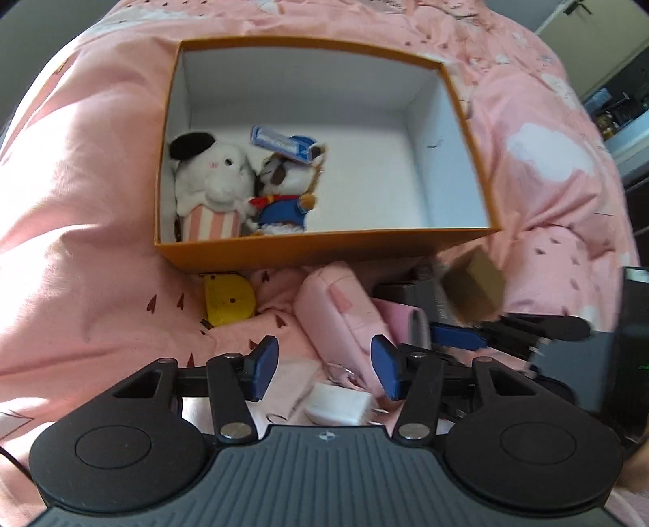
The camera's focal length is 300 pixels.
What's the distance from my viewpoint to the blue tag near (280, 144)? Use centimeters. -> Approximately 25.6 cm.
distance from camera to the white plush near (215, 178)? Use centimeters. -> Maybe 23.1 cm.
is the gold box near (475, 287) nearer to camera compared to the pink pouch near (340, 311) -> no
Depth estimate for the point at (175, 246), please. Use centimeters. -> Estimated at 17.8 cm.
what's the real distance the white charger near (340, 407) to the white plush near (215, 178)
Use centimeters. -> Roughly 21.7 cm.
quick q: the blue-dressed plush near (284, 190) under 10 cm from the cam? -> no
